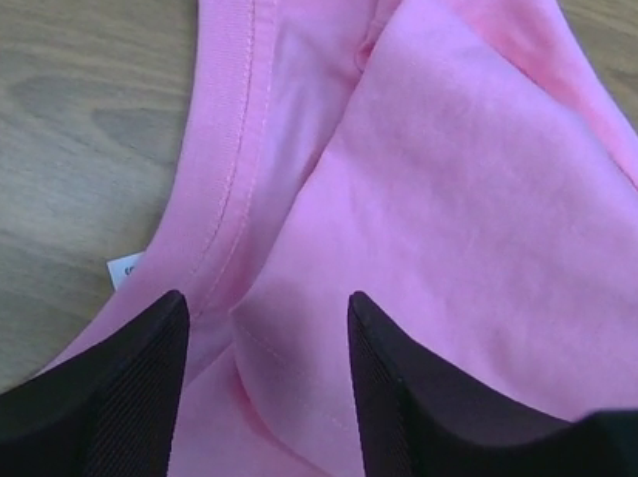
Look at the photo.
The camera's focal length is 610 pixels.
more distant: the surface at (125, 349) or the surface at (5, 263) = The surface at (5, 263).
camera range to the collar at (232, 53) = 18cm.
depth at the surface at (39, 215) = 17cm.
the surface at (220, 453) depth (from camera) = 17cm.
